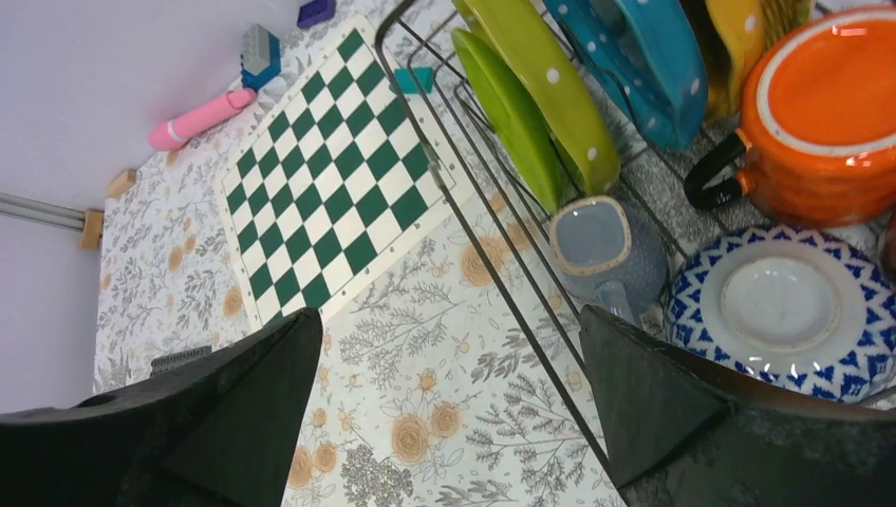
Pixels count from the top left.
Which way does the blue-and-white patterned bowl at (x=782, y=303) travel if it's shoved outward, away from the photo's middle, left or right?
Right.
The grey-blue cup at (x=611, y=259) would end up on which side, left or right, if the picture were turned through 180°?
Left.
